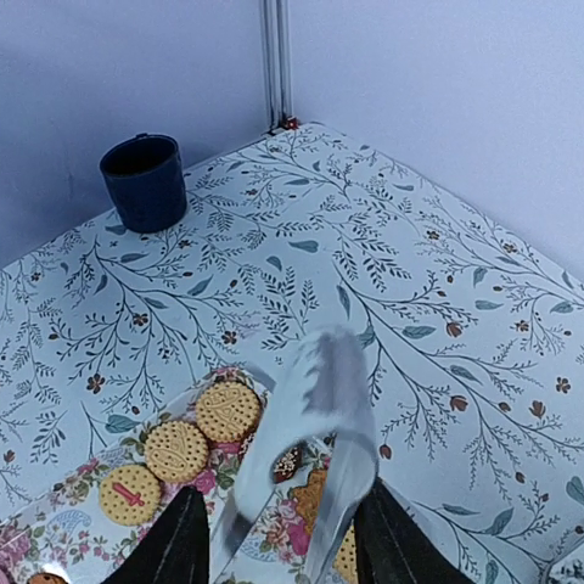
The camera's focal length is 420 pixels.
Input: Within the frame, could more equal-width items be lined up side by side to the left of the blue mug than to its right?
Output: No
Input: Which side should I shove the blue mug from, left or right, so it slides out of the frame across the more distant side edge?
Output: Left
